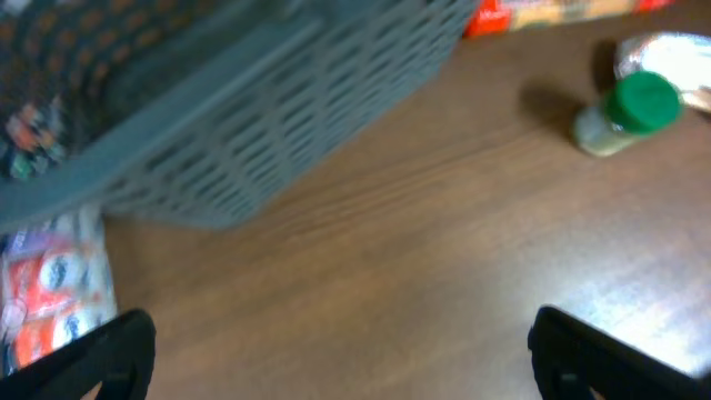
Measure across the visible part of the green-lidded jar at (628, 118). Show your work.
Real size ~ 5.9 cm
Opposite edges: (612, 92), (641, 139)
Apparent size = sqrt((641 - 612)**2 + (139 - 92)**2) = 55 px
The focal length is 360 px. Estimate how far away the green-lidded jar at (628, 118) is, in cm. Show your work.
Distance = focal length * real size / apparent size = 360 * 5.9 / 55 = 38.6 cm
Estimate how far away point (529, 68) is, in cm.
47.2
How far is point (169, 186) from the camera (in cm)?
20.0
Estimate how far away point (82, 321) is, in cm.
31.7
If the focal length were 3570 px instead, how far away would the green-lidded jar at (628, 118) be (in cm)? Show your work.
Distance = focal length * real size / apparent size = 3570 * 5.9 / 55 = 383.0 cm
